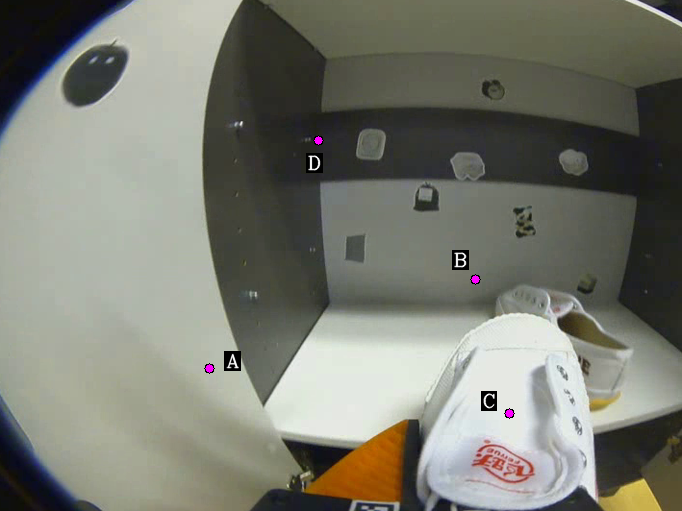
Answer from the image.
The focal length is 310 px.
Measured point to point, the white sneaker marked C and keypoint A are 0.17 m apart.
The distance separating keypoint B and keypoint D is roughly 0.31 m.
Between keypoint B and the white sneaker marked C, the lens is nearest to the white sneaker marked C.
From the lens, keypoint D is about 0.40 m away.
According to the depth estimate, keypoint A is 0.17 m from the camera.
